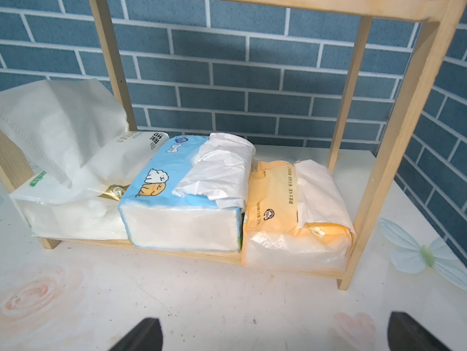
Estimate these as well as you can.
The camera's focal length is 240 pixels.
Q: What offset, measured in the gripper's frame, separates the fingertips from the white tissue sheet near 60,118? Reply in plain English.
A: Shift 19.2 centimetres to the left, 4.5 centimetres up and 15.5 centimetres forward.
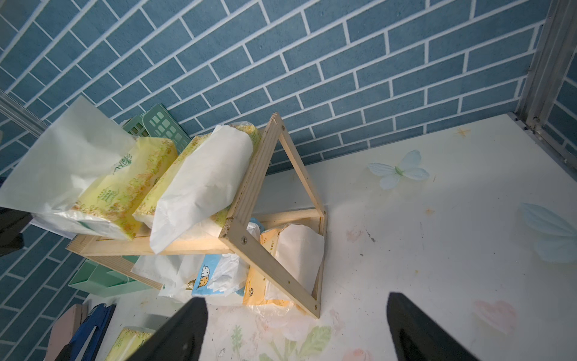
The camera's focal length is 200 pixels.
Q: What offset, measured in the gripper's frame, separates the fingertips from the white tissue sheet near 201,191? Reply in plain English.
A: Shift 7.6 centimetres to the left, 1.0 centimetres up and 8.5 centimetres forward.
